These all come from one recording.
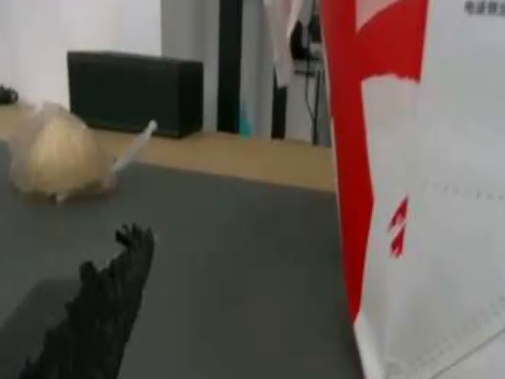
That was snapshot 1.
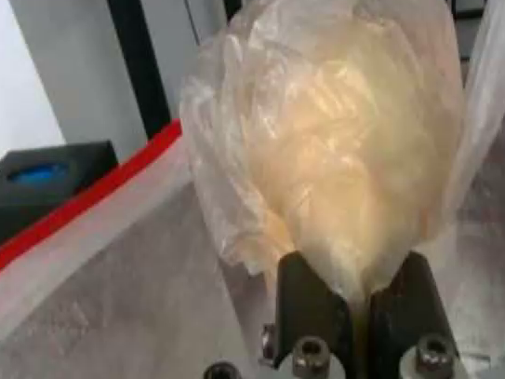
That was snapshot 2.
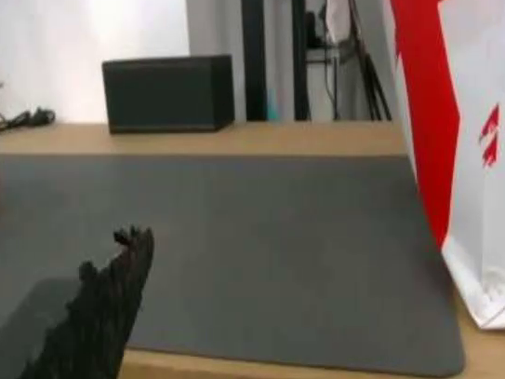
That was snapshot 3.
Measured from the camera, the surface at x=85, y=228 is 42cm away.
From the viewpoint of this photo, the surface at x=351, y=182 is 47cm away.
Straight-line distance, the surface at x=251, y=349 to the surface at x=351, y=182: 27cm.
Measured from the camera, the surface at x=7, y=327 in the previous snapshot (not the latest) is 23cm away.
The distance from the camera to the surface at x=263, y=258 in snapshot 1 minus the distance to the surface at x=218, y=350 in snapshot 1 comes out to 12cm.
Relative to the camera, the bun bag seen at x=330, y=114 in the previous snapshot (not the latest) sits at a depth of 12cm.
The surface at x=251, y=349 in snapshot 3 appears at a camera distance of 23cm.
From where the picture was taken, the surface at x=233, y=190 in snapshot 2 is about 14cm away.
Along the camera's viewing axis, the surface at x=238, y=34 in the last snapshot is 116cm out.
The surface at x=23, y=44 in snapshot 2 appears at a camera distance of 75cm.
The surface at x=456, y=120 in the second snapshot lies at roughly 13cm from the camera.
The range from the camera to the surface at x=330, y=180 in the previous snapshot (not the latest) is 12cm.
